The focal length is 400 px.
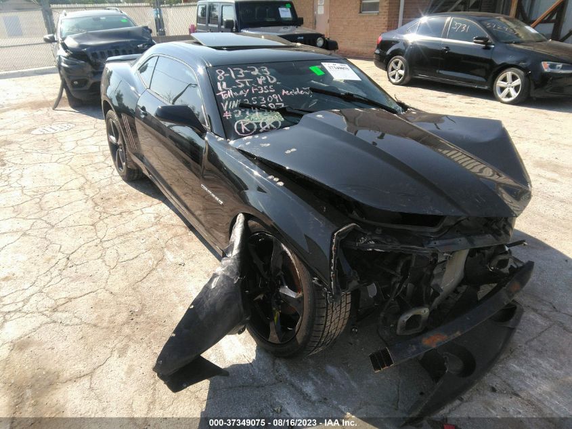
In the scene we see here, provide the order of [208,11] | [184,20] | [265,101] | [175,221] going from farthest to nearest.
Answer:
[184,20], [208,11], [175,221], [265,101]

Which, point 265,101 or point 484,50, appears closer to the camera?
point 265,101

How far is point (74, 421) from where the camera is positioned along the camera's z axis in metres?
2.08

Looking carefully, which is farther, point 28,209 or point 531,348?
point 28,209

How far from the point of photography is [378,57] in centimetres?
970

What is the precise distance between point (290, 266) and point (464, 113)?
20.1ft

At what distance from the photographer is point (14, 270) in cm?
327

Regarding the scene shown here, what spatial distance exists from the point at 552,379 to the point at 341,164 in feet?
5.54

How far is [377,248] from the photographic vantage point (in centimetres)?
185

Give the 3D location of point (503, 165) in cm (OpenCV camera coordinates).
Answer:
(135, -31, 247)

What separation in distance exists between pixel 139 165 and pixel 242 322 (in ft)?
8.32

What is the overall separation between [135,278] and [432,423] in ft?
7.57

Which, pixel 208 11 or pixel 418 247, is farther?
pixel 208 11

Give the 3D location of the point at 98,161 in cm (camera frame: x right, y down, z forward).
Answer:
(-255, -72, 543)

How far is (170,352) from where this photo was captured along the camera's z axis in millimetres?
1930

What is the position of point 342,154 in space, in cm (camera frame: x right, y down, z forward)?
(31, -33, 221)

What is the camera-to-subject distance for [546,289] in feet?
9.52

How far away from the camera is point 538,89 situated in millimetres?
7109

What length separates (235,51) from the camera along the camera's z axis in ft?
10.6

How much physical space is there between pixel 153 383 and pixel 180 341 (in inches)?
21.2

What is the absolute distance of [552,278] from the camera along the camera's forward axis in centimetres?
300

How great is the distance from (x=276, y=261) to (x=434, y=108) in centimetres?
624

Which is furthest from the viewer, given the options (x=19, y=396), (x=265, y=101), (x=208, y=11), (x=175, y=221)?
(x=208, y=11)
